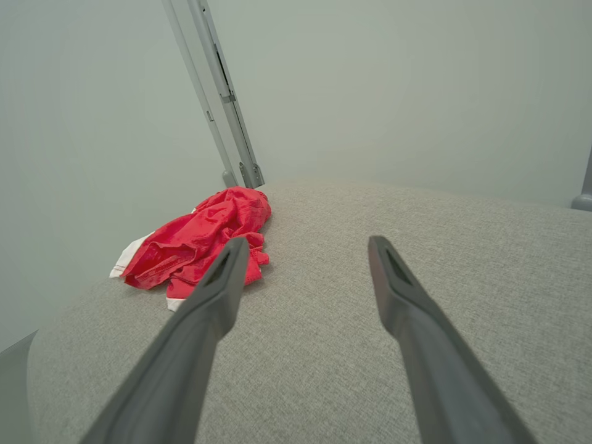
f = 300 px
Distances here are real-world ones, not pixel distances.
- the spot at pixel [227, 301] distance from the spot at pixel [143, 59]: 1056 millimetres
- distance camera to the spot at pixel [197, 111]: 1044 millimetres
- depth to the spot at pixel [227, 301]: 85 millimetres
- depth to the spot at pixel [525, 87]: 523 millimetres
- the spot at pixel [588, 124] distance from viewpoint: 485 millimetres
